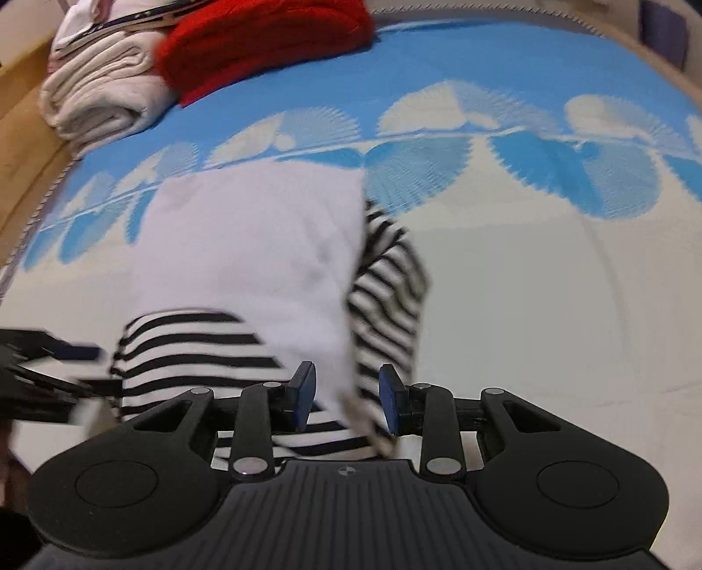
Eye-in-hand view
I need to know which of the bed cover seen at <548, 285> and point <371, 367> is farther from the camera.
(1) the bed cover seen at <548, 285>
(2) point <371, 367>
1
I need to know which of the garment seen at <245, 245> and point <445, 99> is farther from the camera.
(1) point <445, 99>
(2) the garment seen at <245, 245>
1
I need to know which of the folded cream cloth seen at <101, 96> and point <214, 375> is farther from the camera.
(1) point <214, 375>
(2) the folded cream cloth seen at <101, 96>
2
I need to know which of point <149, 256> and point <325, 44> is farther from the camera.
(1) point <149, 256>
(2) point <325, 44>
2
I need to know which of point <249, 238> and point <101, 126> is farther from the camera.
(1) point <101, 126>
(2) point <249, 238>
1
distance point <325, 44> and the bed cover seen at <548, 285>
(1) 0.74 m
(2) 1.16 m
1
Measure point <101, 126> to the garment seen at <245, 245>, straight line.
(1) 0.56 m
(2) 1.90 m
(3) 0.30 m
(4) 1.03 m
4
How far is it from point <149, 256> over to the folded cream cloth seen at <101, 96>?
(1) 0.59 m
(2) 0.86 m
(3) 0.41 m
2
